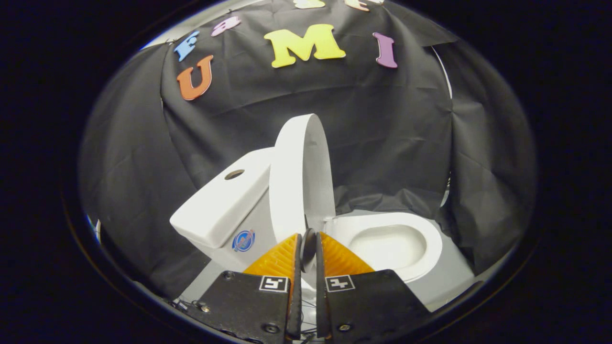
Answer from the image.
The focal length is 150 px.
How far does the round sticker @ (244, 240) sit from the spot at (432, 139)?
1) 0.600 m
2) 1.071 m
2
How far is the spot at (328, 104) located from the tank @ (222, 208)?
1) 0.797 m
2) 0.423 m
1
camera to the tank @ (222, 208) distance pls
1) 0.191 m
2) 0.414 m
1
If I'm looking through this camera, how far away is the round sticker @ (244, 240)?
1) 0.141 m
2) 0.210 m
3) 0.063 m
4) 0.094 m
2
What's the distance between the spot at (222, 164) and the spot at (298, 59)?
1) 0.879 m
2) 0.490 m
3) 1.578 m
1
Tell me if the spot at (257, 247) is farther away than the spot at (298, 59).
1) No
2) Yes
1
Checking: how far is the spot at (222, 164) from my camera right now?
1) 0.908 m
2) 0.611 m
1
Let me know whether the spot at (313, 101) is farther from the camera than 1.8 m.
1) Yes
2) No
2
